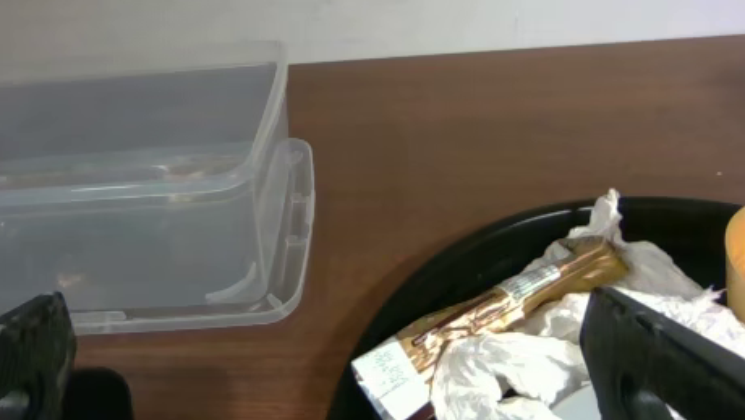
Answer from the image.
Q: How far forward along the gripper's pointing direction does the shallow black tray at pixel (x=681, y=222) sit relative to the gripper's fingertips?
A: about 7.6 inches
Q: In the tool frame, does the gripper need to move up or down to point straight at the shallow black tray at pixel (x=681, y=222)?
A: down
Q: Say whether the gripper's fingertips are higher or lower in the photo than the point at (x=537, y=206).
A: lower
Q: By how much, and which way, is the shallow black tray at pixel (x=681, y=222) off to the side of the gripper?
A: right 8.4 inches
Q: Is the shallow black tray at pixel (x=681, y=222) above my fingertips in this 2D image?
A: yes
